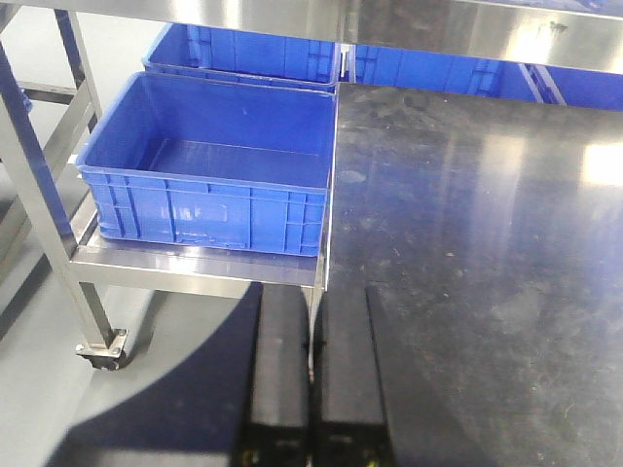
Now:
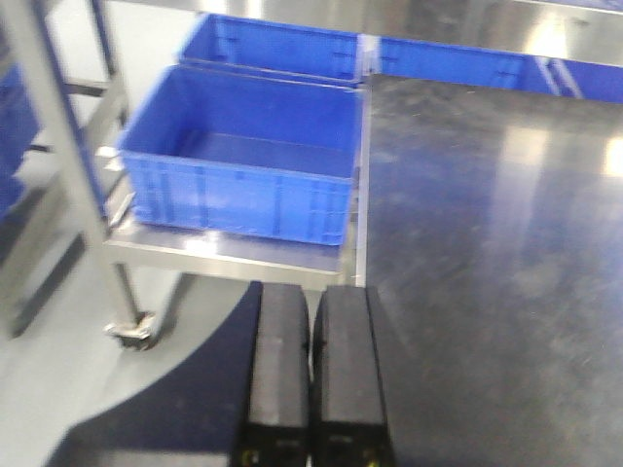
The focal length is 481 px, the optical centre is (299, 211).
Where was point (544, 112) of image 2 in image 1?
[522, 121]
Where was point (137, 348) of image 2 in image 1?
[110, 368]
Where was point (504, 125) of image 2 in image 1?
[481, 136]
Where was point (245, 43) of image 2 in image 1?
[218, 46]
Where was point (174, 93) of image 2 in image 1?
[142, 101]
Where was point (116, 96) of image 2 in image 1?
[87, 102]
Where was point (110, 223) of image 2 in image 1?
[77, 240]
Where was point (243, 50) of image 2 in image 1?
[217, 52]
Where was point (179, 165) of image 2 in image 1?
[145, 179]
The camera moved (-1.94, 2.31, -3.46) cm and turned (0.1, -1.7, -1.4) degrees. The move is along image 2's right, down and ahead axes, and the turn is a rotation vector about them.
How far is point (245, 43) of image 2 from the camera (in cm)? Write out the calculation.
Match in image 1: (218, 46)
Lens distortion: small
Corrected for the turn = (218, 46) rotated by (-0.1, 1.7, 1.4) degrees = (237, 46)
Shift in x = 237 − 245 = -8 px, too small to triangulate
Estimated depth ≈ 135.8 cm
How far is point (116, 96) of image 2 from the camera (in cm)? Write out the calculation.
Match in image 1: (87, 102)
Lens distortion: small
Corrected for the turn = (87, 102) rotated by (-0.1, 1.7, 1.4) degrees = (107, 99)
Shift in x = 107 − 116 = -9 px, too small to triangulate
Estimated depth ≈ 163.1 cm
